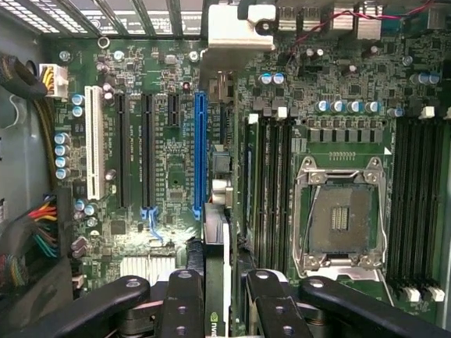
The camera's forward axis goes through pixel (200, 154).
What would the coordinates of the CPU socket be in the camera's reference frame (x right, y down, z forward), in cm?
Answer: (11.3, 4.0, 25.1)
